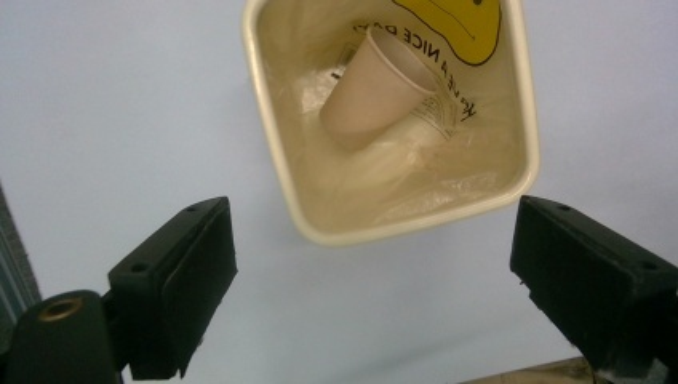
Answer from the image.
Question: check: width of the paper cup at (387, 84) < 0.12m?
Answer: Yes

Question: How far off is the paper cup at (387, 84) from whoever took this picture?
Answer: About 0.249m

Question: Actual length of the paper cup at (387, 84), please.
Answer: About 0.098m

